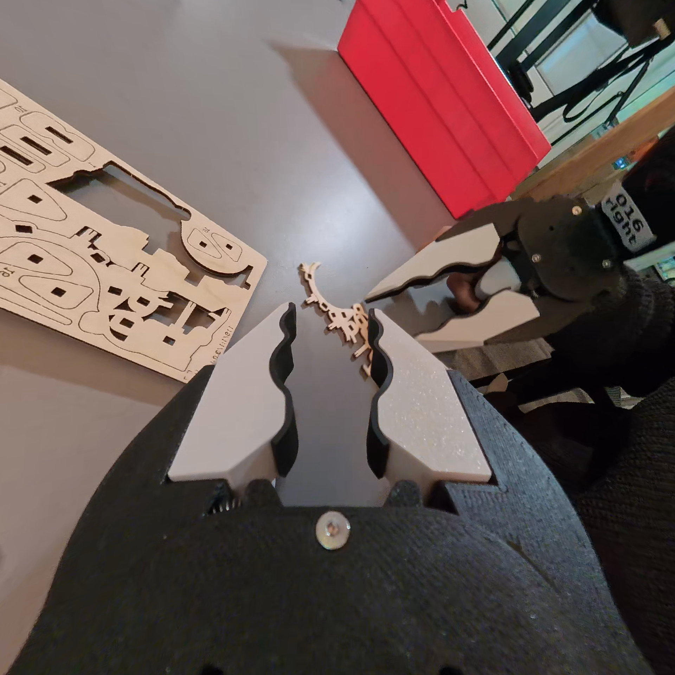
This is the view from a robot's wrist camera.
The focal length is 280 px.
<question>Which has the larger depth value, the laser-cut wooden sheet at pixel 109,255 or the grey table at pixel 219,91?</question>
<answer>The grey table.</answer>
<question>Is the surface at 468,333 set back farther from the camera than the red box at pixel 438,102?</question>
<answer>No.</answer>
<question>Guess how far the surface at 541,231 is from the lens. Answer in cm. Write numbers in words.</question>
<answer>Nineteen centimetres.</answer>
